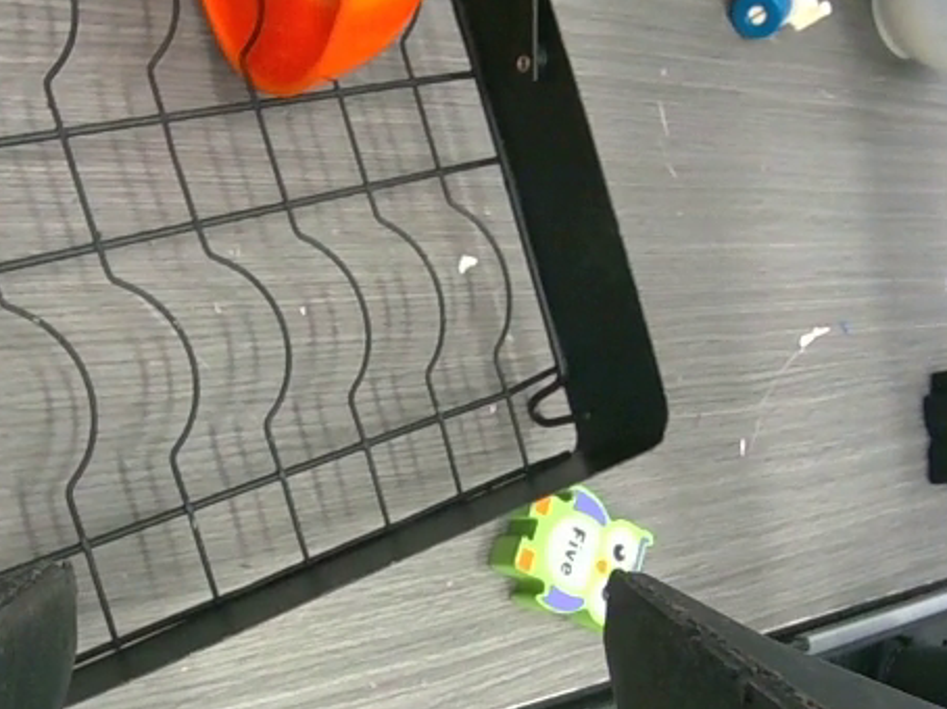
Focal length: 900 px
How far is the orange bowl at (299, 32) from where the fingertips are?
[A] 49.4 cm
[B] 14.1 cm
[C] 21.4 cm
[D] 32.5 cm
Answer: [C]
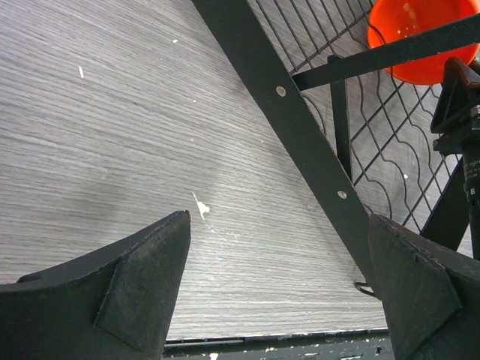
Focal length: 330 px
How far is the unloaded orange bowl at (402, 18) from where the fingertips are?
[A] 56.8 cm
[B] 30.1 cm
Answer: [B]
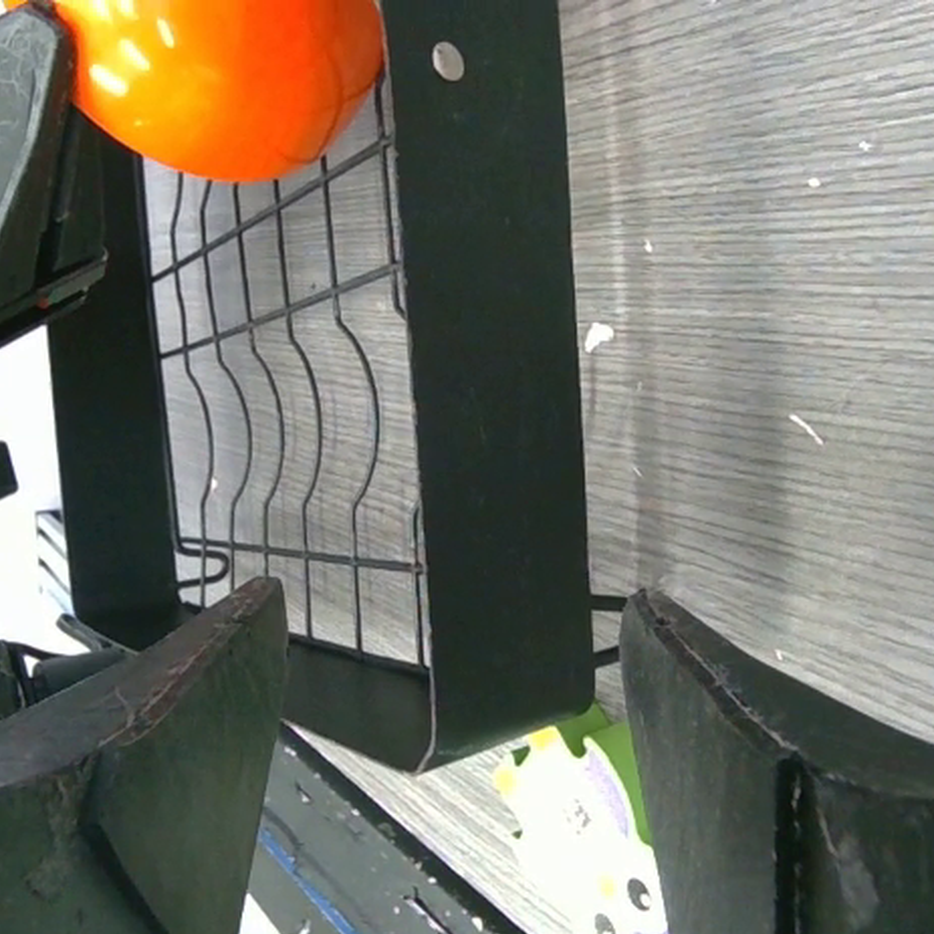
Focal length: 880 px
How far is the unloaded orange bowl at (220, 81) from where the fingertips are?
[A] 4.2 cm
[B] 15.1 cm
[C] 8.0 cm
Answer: [B]
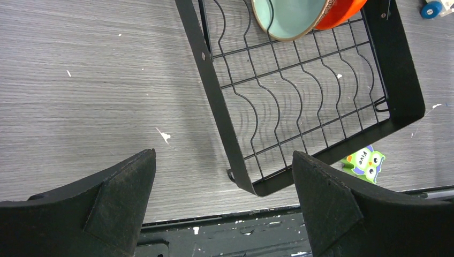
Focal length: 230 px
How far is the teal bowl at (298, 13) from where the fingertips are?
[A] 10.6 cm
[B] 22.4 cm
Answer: [B]
